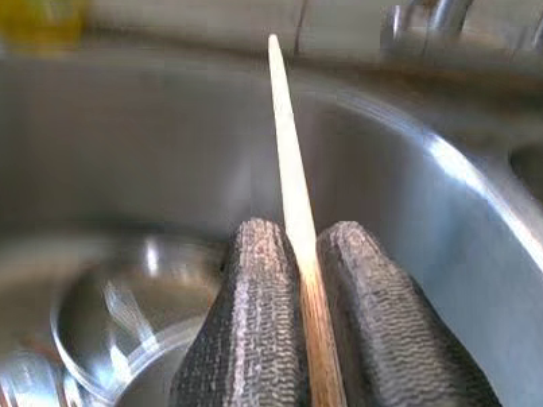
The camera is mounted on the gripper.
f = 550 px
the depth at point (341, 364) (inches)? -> It's about 2.9 inches away.
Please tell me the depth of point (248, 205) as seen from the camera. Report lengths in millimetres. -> About 491 millimetres from the camera.
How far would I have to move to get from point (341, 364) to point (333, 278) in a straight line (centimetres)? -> That's roughly 1.4 centimetres.
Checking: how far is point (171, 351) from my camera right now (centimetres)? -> It's 31.0 centimetres away.
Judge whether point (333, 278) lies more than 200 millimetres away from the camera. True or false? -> False.
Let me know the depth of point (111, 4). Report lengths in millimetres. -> The depth is 453 millimetres.
